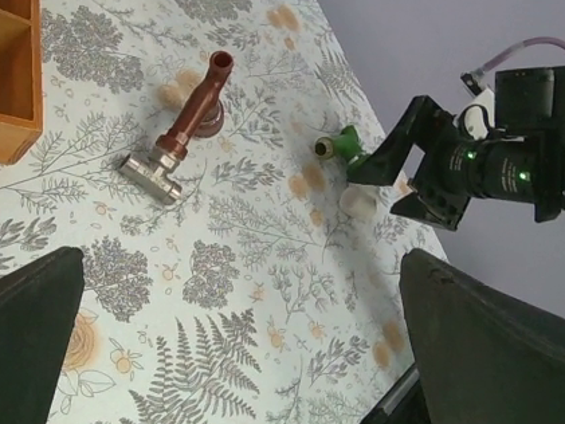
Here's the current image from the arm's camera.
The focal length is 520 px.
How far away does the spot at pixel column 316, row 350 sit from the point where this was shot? 499 mm
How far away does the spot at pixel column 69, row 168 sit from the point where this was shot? 376 mm
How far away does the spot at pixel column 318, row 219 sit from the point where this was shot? 588 mm
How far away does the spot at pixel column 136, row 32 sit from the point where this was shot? 487 mm
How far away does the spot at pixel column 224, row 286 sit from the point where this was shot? 446 mm
